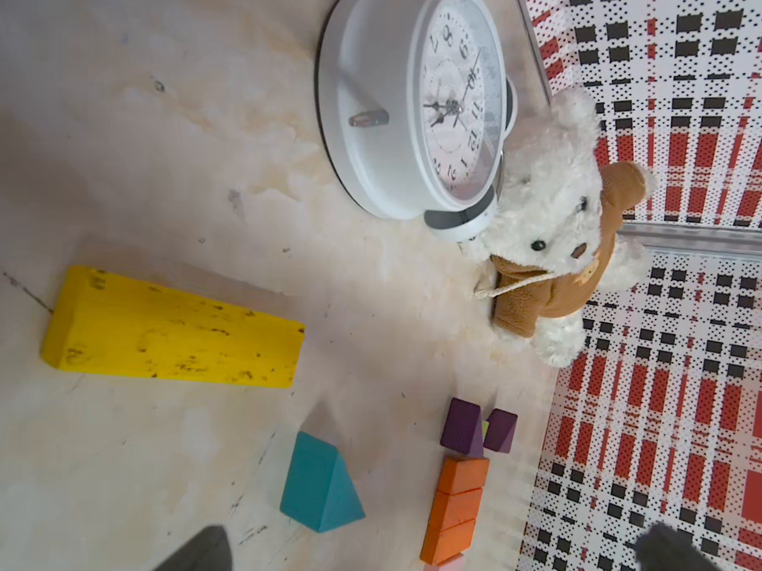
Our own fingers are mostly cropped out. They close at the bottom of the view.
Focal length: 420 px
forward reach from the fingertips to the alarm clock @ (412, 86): 142 mm
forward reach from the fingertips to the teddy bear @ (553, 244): 256 mm
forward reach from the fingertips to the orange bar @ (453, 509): 211 mm
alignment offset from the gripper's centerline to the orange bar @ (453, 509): Right: 20 mm, then down: 243 mm
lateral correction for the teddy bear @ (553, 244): Right
